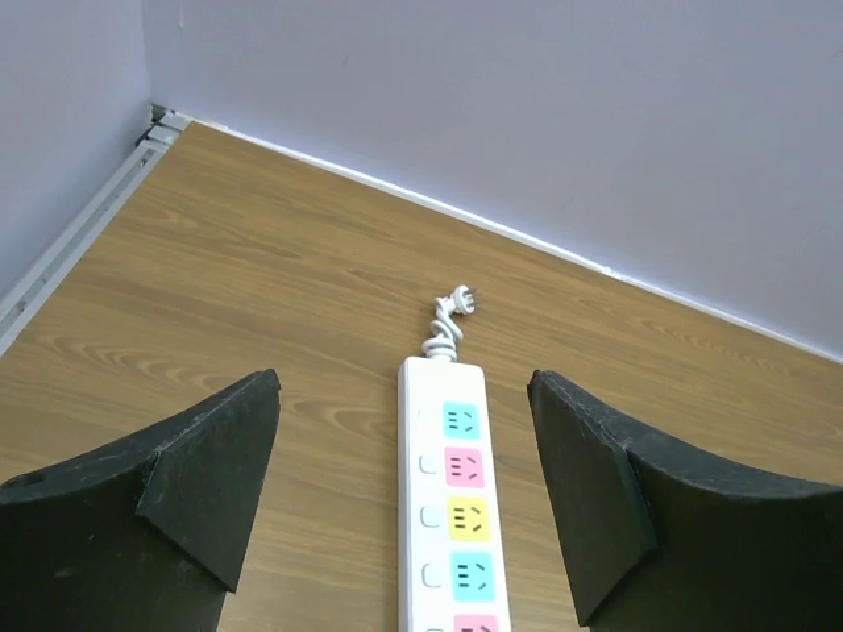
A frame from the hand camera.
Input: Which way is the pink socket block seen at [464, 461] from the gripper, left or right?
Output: Right
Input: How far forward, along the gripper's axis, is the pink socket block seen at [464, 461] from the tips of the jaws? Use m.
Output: 0.10m
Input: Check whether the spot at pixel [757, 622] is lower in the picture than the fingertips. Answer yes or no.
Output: Yes
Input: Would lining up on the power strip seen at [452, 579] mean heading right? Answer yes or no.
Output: Yes
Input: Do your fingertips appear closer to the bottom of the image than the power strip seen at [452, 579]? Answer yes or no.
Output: No
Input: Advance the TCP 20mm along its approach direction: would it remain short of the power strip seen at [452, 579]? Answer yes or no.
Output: No
